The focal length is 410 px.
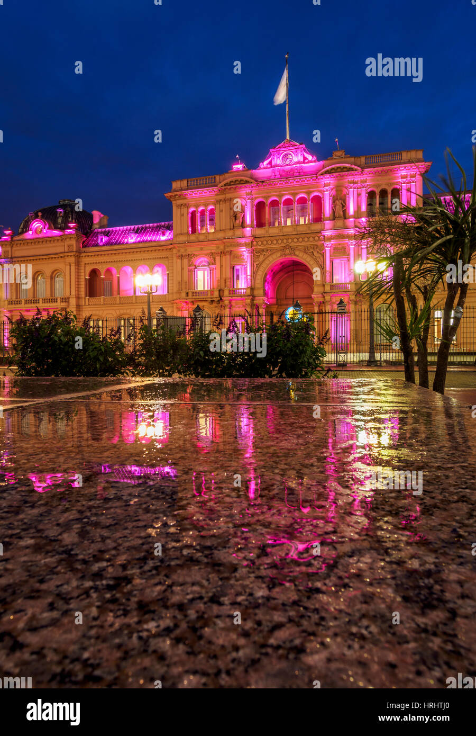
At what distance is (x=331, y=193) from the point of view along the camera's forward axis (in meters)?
24.8

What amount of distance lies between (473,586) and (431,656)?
160mm

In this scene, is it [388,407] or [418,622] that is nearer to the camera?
[418,622]

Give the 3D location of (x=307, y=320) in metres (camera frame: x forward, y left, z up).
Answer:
(6.68, -1.14, 0.78)

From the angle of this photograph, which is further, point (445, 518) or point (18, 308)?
point (18, 308)

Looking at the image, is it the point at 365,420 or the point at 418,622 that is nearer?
the point at 418,622

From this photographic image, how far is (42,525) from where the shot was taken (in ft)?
2.27

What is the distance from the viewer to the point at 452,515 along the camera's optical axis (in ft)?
2.39

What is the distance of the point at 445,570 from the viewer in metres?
0.54

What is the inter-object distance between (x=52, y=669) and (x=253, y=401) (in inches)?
85.0

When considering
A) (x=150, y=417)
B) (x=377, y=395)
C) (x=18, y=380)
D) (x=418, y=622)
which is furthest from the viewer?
(x=18, y=380)

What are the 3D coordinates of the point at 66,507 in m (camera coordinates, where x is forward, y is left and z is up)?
(0.78, 0.33, -0.27)

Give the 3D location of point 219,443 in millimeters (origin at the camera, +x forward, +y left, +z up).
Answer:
(1345, 60, -250)

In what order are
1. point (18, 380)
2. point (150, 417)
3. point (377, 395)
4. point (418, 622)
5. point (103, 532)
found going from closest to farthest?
point (418, 622)
point (103, 532)
point (150, 417)
point (377, 395)
point (18, 380)

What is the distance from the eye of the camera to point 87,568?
0.54 meters

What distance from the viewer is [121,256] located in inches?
1172

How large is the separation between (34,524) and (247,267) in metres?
26.3

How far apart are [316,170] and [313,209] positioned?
2.27m

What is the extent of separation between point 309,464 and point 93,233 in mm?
34493

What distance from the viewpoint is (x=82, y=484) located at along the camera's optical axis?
3.07 feet

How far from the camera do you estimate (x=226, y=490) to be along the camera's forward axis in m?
0.88

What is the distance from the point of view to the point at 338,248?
963 inches
